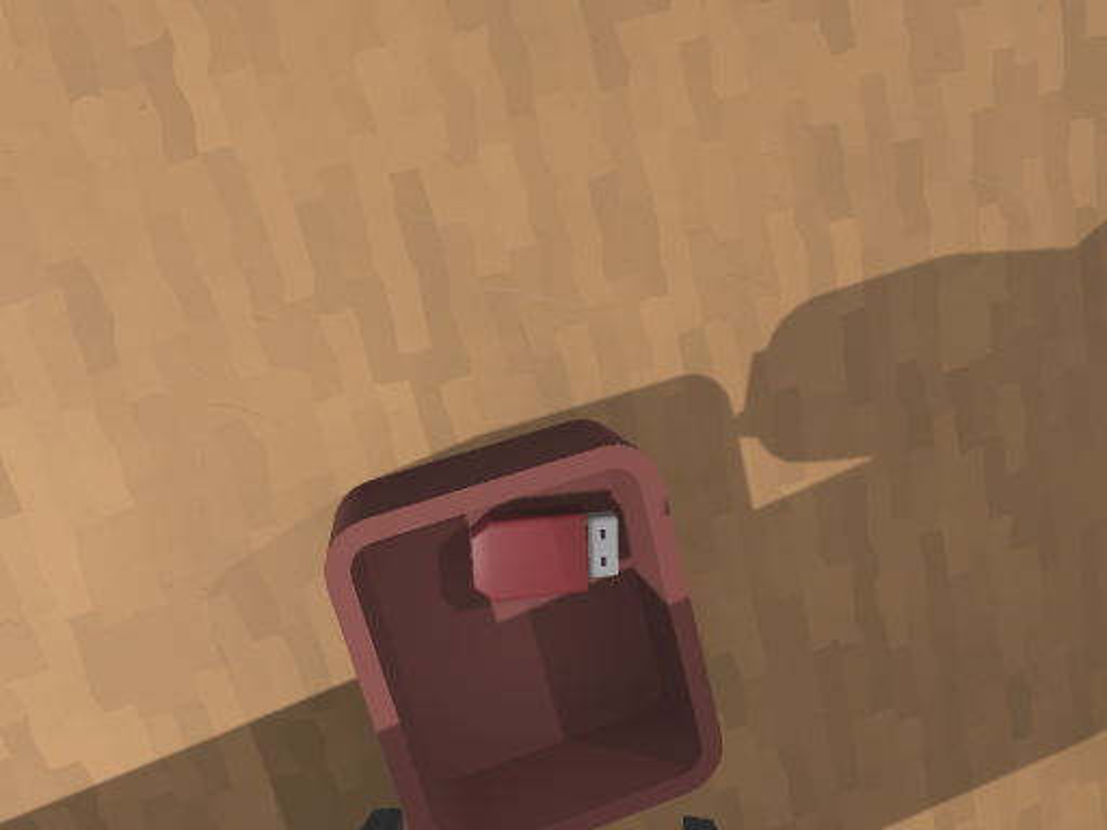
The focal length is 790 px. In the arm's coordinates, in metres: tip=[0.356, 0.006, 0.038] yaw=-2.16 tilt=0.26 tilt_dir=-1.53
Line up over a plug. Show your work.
Plug: pixel (541, 550)
Spot straight below the gripper: (468, 563)
Error right in the picture ≈ 0.021 m
Error up in the picture ≈ 0.009 m
Picture right, in the arm's axes = (cos(yaw), sin(yaw)) = (cos(-2.16), sin(-2.16)) = (-0.556, -0.831)
Picture up, in the arm's axes = (-sin(yaw), cos(yaw)) = (0.831, -0.556)
Move = error right × picture right + error up × picture up = 0.021 × (-0.556, -0.831) + 0.009 × (0.831, -0.556) = (-0.004, -0.022) m
New position = tip + move = (0.356, 0.006) + (-0.004, -0.022) = (0.352, -0.016) m
Length of the move = √((-0.004)² + (-0.022)²) = 0.022 m
Already lined up (within 0.02 m)? 0.022 ≥ 0.02, so no
